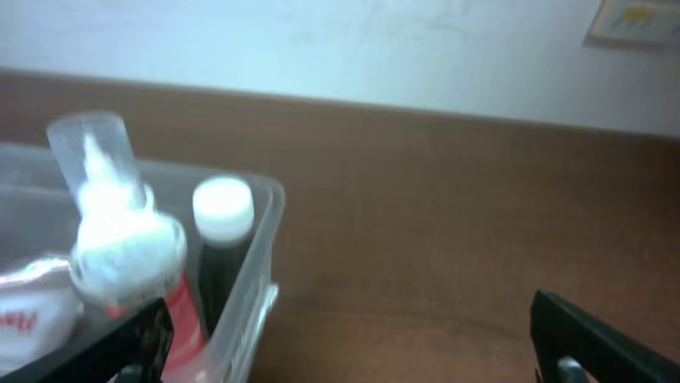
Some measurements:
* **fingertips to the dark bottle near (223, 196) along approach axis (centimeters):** 8.6
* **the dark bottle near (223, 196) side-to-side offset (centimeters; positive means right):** -5.8
